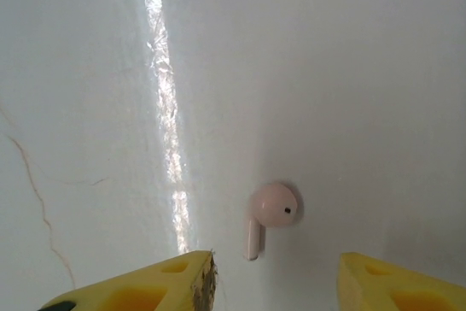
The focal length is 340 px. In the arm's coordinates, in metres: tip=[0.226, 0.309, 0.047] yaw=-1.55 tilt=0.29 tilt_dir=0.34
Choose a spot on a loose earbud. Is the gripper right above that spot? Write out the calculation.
Loose earbud: at (273, 207)
Where the gripper would land: (283, 224)
Gap right in the picture ≈ -0.003 m
Gap up in the picture ≈ 0.006 m
Picture right, in the arm's axes = (cos(yaw), sin(yaw)) = (cos(-1.55), sin(-1.55)) = (0.021, -1.000)
Picture up, in the arm's axes = (-sin(yaw), cos(yaw)) = (1.000, 0.021)
Move = gap right * picture right + gap up * picture up = -0.003 * (0.021, -1.000) + 0.006 * (1.000, 0.021) = (0.006, 0.003) m
Target = tip + move = (0.226, 0.309) + (0.006, 0.003) = (0.232, 0.312) m
Length of the move = sqrt(0.006^2 + 0.003^2) = 0.007 m
Lined up (within 0.02 m)? 0.007 < 0.02, so yes
